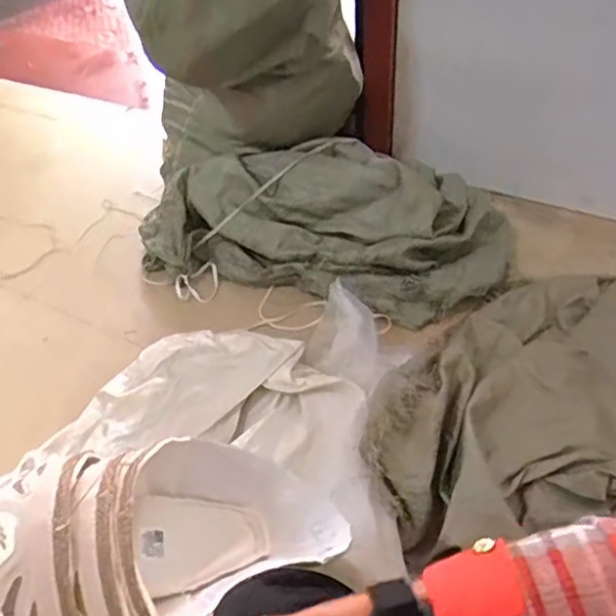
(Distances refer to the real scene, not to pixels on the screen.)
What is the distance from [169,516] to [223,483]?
0.193 ft

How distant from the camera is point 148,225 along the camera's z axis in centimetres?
133.5

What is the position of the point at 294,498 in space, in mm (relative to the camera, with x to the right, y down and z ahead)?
(-13, 181, 594)

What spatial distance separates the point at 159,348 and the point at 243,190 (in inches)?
15.72

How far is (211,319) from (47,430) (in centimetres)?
35.1

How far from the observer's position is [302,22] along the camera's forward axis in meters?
1.151

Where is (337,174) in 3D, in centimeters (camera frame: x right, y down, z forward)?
(5.9, -26.9, 125.4)

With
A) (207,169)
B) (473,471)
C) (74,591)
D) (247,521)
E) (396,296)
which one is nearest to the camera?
(74,591)

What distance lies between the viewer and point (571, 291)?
3.810 ft

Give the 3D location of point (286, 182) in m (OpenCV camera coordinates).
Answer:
(-0.043, -0.252, 1.247)

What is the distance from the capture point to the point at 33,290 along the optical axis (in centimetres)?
129.7

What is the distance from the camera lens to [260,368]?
3.392 feet

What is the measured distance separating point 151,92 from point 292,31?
1.461 metres

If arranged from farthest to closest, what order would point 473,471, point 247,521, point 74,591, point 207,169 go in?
point 207,169, point 473,471, point 247,521, point 74,591

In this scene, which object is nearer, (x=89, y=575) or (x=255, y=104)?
(x=89, y=575)

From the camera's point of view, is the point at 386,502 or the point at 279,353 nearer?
the point at 386,502

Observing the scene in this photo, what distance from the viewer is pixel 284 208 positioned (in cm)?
126.3

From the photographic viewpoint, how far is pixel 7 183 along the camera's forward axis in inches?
65.34

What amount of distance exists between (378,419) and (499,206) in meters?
0.796

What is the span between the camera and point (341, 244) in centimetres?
124.6

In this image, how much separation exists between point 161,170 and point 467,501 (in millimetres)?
1101

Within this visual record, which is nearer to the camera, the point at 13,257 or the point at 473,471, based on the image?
the point at 473,471

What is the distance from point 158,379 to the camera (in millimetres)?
1001
